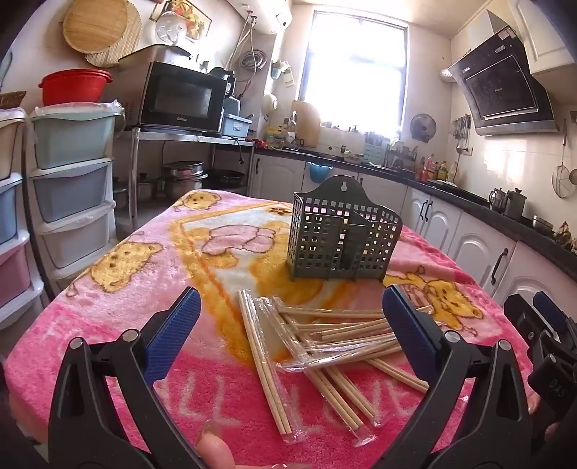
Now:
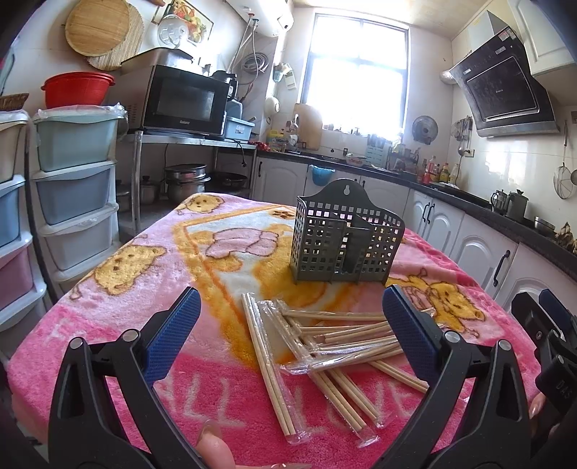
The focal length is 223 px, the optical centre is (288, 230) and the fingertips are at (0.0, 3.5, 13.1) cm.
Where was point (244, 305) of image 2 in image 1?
[240, 302]
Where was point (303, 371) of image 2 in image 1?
[299, 369]
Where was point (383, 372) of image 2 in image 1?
[380, 371]
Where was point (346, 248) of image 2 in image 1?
[343, 244]
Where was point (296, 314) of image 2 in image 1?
[292, 311]
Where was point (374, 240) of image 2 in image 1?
[371, 237]
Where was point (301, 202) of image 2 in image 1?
[297, 198]
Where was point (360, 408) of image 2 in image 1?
[357, 406]
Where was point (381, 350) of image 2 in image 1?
[378, 348]
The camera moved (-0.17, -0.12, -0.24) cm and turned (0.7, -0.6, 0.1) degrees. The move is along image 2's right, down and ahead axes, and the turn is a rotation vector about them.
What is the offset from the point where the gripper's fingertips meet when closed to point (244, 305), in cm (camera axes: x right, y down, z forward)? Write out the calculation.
Same point in image 1: (240, 302)
Lens distortion: small
Without the rotation = (240, 302) rotated by (-0.7, 0.6, -0.1) degrees = (242, 305)
Parallax in x = 242 − 244 = -2 px, too small to triangulate
Depth ≈ 26.4 cm
Right of the camera ≈ -5.5 cm
Down from the camera ≈ 9.4 cm
Offset = (right, down, depth) − fingertips = (-5.5, 9.4, 26.4) − (0.0, 3.5, 13.1) = (-5.5, 5.9, 13.3) cm
Between the fingers? no
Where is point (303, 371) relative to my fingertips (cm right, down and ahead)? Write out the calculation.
Same point in image 1: (299, 369)
Lens distortion: too large to triangulate
Depth ≈ 16.4 cm
Right of the camera ≈ 1.3 cm
Down from the camera ≈ 12.2 cm
Offset = (right, down, depth) − fingertips = (1.3, 12.2, 16.4) − (0.0, 3.5, 13.1) = (1.3, 8.7, 3.3) cm
Between the fingers? no
